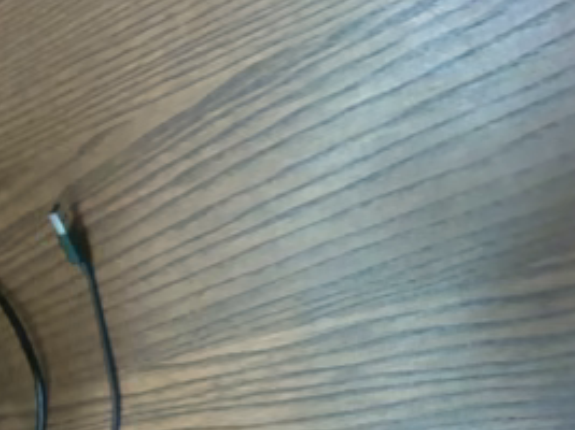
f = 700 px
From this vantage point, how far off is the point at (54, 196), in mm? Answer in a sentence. Seen from the camera, the point at (54, 196) lies at a depth of 355 mm.
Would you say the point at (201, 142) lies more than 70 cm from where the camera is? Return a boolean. False
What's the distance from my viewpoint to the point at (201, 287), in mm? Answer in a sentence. The camera is separated from the point at (201, 287) by 337 mm.
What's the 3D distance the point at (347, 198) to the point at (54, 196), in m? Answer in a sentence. distance from the point at (347, 198) to the point at (54, 196) is roughly 0.153 m
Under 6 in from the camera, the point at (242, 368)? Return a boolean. False
